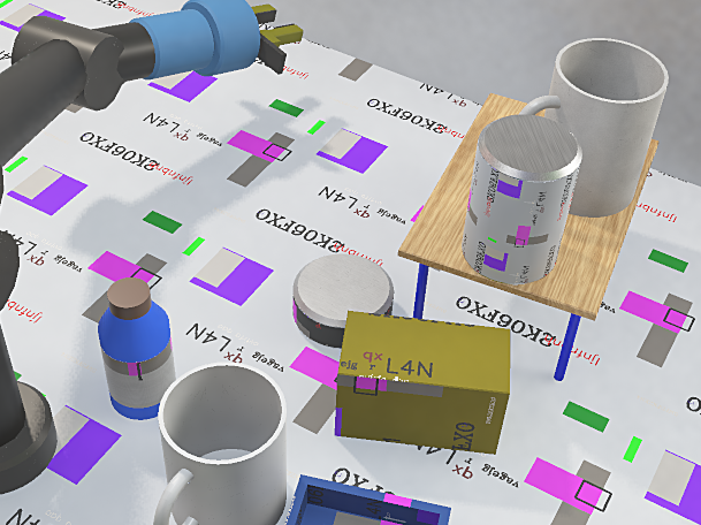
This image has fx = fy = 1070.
What's the distance from my viewpoint to the box at <423, 382>? Report lengths in cm. Tell me briefly. Roughly 77cm from the viewpoint.
Relative to the camera, is point <204, 22> nearer than the mug at <606, 121>? nope
In terms of depth, which comes first from the camera: point <8, 223> or the bottle at <136, 349>? Tell me briefly. The nearer one is the bottle at <136, 349>.
